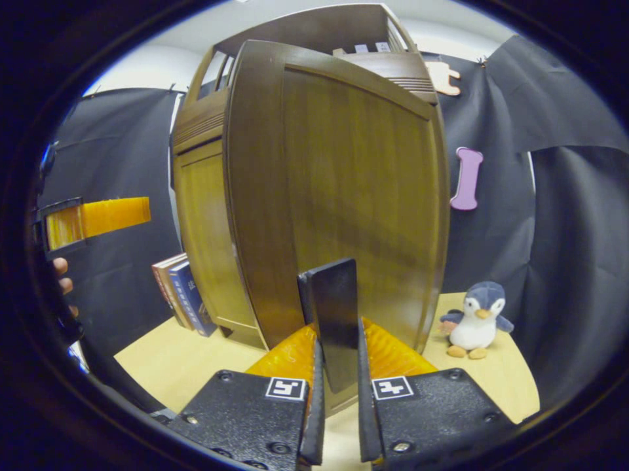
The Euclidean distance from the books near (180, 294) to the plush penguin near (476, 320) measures 77.5 cm.
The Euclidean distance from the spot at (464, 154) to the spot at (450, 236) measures 42.2 cm.
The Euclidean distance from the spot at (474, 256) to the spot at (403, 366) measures 96.4 cm.
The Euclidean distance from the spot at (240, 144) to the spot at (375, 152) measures 12.1 cm.
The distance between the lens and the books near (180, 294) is 50.1 cm.
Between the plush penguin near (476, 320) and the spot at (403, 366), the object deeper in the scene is the plush penguin near (476, 320).
